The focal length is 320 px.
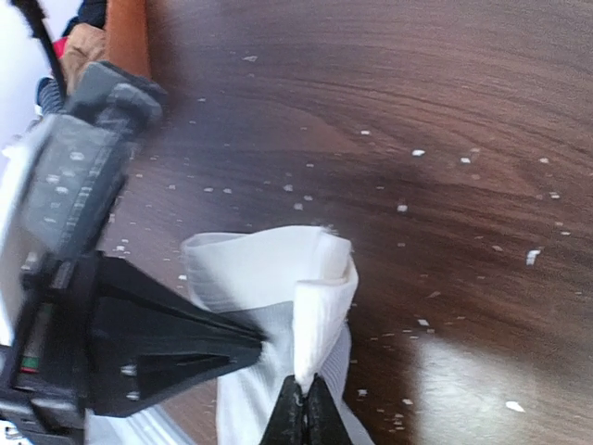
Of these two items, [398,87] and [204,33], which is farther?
[204,33]

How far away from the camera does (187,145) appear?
0.220 meters

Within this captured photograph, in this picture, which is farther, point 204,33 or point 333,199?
point 204,33

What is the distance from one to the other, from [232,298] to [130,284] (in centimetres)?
4.9

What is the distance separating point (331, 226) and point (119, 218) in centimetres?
23.9

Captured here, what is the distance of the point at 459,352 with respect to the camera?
11.9cm

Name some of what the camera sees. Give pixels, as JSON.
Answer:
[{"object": "white band", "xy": [320, 307]}]

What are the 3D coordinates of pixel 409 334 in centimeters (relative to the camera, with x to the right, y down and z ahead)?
(5.0, 5.2, 13.2)

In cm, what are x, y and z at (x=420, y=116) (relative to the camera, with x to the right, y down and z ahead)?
(5.4, -4.7, 13.0)

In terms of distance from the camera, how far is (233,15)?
200 millimetres

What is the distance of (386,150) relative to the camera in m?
0.140

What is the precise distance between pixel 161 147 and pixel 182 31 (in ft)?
0.361

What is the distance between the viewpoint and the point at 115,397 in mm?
103

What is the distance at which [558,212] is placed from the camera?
98mm

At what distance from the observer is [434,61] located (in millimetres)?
125

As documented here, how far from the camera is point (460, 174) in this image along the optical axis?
0.121 meters

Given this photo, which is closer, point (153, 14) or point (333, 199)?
point (333, 199)
